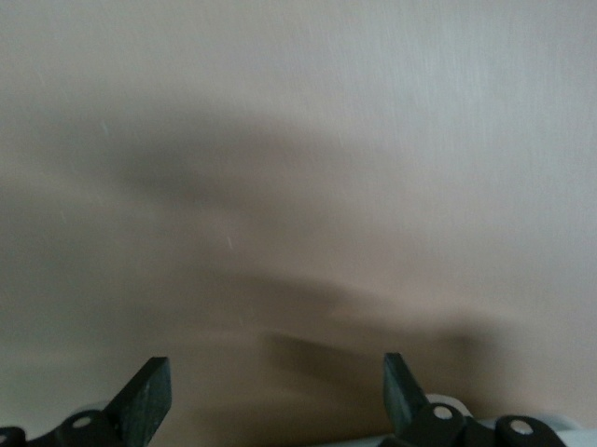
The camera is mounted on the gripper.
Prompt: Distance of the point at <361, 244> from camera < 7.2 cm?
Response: No

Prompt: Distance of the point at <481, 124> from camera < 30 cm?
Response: Yes

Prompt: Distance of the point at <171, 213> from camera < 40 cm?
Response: Yes

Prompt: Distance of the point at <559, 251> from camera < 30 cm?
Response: Yes

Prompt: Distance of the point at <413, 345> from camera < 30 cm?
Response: Yes

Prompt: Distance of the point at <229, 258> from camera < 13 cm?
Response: No

